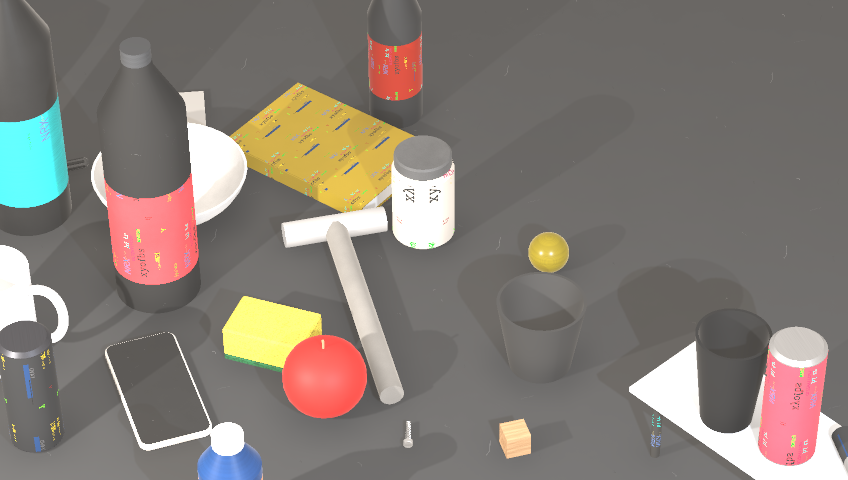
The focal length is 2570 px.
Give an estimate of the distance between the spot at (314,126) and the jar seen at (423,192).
approximately 0.24 metres
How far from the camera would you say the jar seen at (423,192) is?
approximately 2.68 metres
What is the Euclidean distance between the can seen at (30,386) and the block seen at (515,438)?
approximately 0.47 metres
